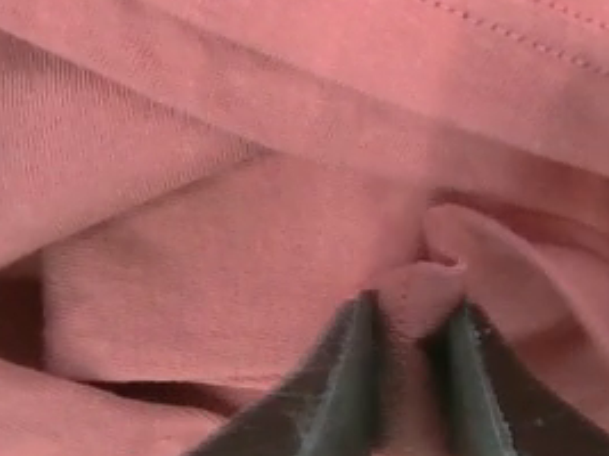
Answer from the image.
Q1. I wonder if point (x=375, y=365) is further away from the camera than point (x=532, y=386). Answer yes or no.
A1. yes

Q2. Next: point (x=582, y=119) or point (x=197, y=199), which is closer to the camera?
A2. point (x=582, y=119)

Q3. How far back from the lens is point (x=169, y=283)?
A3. about 148 mm

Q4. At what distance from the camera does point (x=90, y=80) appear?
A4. about 132 mm

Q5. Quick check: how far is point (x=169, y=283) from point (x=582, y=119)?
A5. about 70 mm

